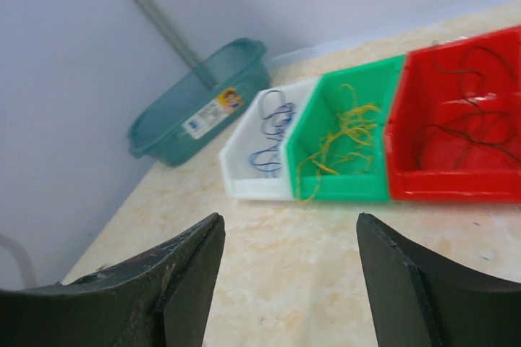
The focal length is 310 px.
How far apart sideways are the gripper tips and the red plastic bin located at (463, 136), and in what direction (centimeters)?
Right 18.7 cm.
How far apart sideways are the gripper tips and the shallow white plastic bin located at (252, 159), and in what direction (centimeters)?
Left 6.9 cm.
How far apart sideways are the gripper tips and the green plastic bin located at (373, 77), and in what direction (centimeters)?
Right 9.9 cm.
Still short of the red plastic bin located at (463, 136) after the jaws advance 8 cm straight ahead?
Yes.
